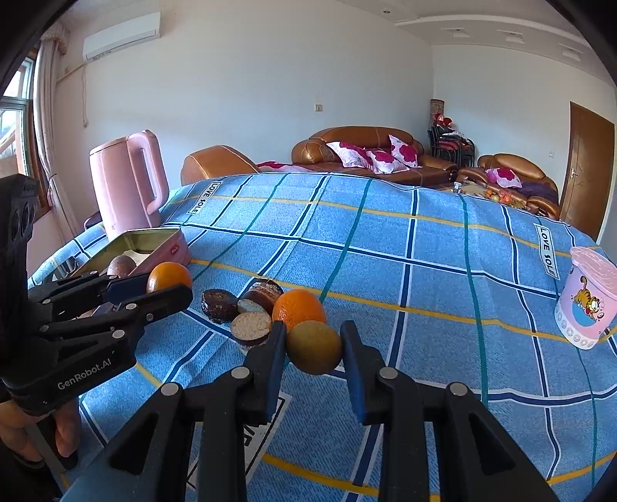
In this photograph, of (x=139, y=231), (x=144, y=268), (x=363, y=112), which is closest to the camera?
(x=144, y=268)

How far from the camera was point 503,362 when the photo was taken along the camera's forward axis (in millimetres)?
137

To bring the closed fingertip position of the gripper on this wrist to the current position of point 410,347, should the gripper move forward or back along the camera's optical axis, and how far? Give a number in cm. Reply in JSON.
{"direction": "forward", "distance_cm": 4.0}

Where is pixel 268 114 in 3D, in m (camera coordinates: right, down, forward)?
(-0.452, -1.579, 2.081)

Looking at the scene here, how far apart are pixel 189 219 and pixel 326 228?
0.883 feet

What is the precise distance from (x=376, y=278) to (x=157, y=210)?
17.73 inches

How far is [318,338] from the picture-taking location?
0.10 metres

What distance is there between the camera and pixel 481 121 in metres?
2.52

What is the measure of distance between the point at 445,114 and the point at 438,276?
4.45 meters

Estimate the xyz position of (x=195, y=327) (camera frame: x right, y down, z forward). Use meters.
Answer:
(-0.109, 0.058, 0.199)

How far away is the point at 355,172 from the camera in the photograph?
6.274ft

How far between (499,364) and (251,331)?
202 mm

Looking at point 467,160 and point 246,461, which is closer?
point 246,461

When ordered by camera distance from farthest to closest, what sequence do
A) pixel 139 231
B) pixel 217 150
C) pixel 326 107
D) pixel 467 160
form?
pixel 467 160 > pixel 326 107 > pixel 217 150 > pixel 139 231

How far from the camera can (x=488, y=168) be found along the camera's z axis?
247.3 cm

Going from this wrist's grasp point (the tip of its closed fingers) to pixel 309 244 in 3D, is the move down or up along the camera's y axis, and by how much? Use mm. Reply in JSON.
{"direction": "up", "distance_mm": 63}

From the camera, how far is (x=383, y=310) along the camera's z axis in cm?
20.7

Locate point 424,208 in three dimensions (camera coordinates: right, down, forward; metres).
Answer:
(0.159, -0.081, 0.301)

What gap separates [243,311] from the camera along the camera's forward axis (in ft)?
0.61

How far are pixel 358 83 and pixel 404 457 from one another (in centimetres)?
339.7

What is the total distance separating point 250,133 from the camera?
2088 mm

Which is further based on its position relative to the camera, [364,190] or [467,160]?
[467,160]

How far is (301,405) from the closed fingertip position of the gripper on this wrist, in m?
0.06

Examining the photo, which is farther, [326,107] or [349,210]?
[326,107]

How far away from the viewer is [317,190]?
0.37m

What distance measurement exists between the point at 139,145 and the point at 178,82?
6.817 ft

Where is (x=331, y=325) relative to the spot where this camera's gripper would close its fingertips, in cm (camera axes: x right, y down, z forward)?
(1.6, 1.5, 6.9)
